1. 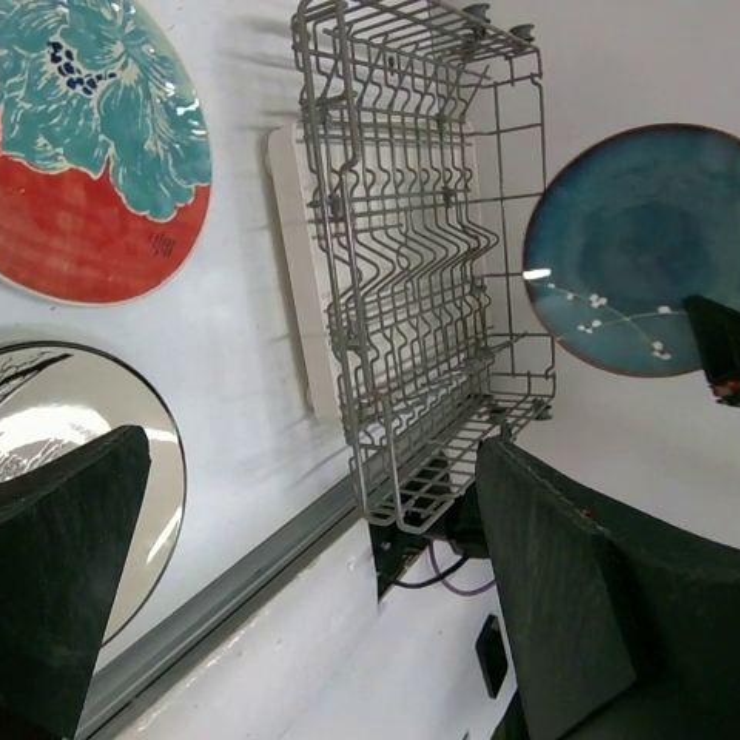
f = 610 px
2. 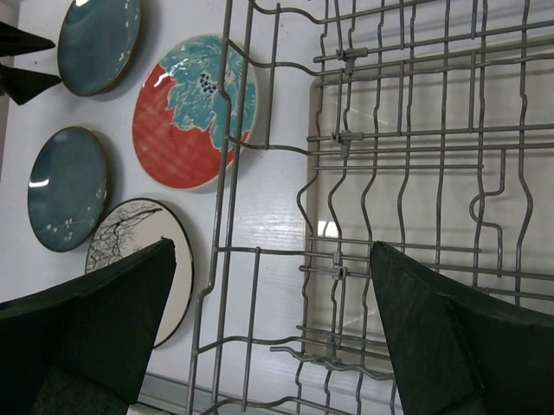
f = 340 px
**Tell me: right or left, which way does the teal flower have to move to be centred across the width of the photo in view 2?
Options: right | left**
right

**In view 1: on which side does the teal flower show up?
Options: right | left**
left

